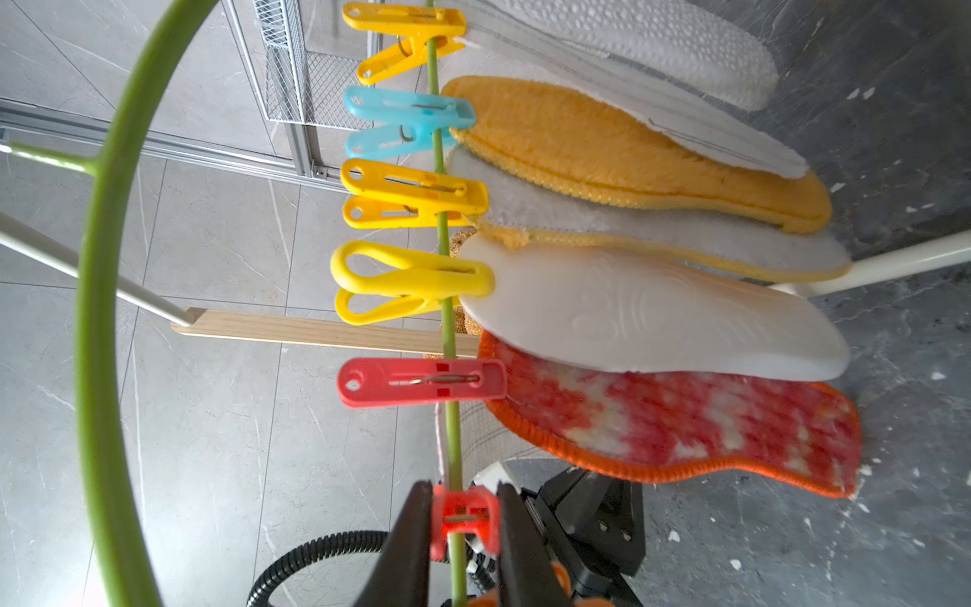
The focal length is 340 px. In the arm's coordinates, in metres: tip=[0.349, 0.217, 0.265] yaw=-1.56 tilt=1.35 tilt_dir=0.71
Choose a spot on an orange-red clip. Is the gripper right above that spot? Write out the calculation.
Orange-red clip: at (465, 517)
Where the gripper would land: (953, 484)
Error right in the image ≈ -0.005 m
Error up in the image ≈ -0.005 m
Image right, in the arm's axes = (cos(yaw), sin(yaw)) = (cos(-1.56), sin(-1.56)) = (0.011, -1.000)
Image up, in the arm's axes = (-sin(yaw), cos(yaw)) = (1.000, 0.011)
Move = error right × image right + error up × image up = -0.005 × (0.011, -1.000) + (-0.005) × (1.000, 0.011) = (-0.005, 0.005) m
Target = tip + move = (0.349, 0.217) + (-0.005, 0.005) = (0.344, 0.222) m
Length of the move = √((-0.005)² + 0.005²) = 0.007 m
Lined up (within 0.02 m)? 0.007 < 0.02, so yes
